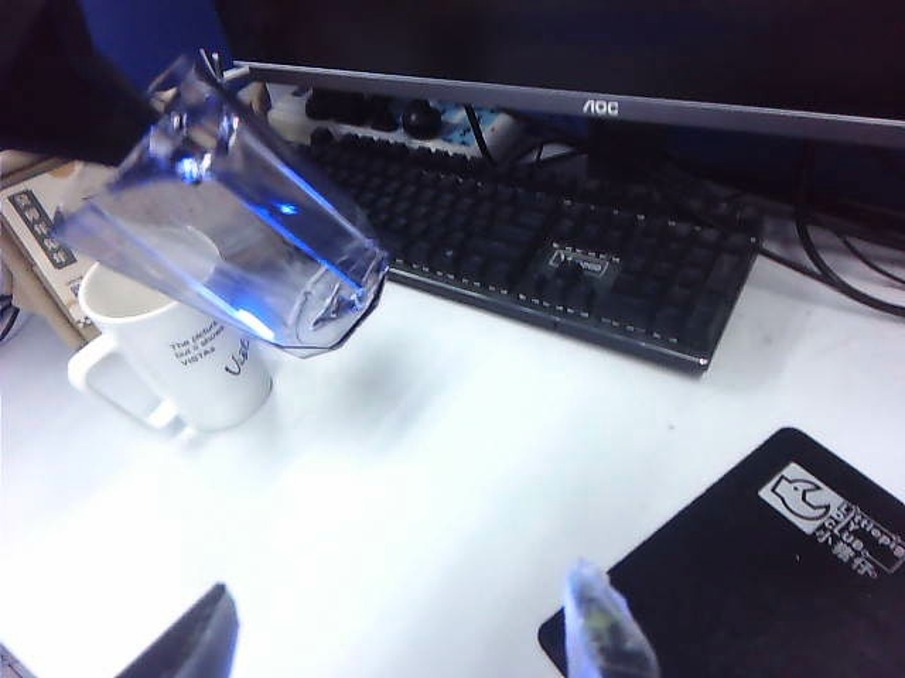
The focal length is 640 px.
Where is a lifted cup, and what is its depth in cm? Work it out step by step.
Location: (242, 233)
Edge pixels: (132, 149), (365, 316)
Size in the image = √((365 - 132)² + (316 - 149)²) = 287 px
Actual size ≈ 9.6 cm
Depth = focal length · actual size / size in the image = 640 · 9.6 / 287 = 21.4 cm
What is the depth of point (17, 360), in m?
0.534
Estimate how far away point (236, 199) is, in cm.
19.8
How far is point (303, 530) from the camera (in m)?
0.398
